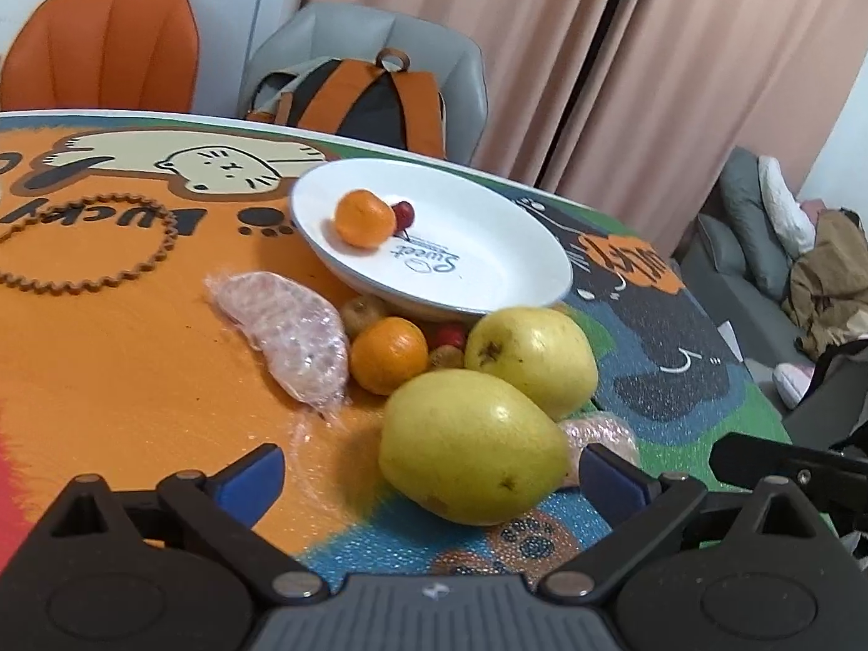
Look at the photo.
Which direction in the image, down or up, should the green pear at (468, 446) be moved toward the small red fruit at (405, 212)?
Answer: up
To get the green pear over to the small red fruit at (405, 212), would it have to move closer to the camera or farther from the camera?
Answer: farther
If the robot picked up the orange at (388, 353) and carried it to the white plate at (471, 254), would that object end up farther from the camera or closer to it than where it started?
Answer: farther
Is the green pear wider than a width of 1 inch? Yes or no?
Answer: Yes.
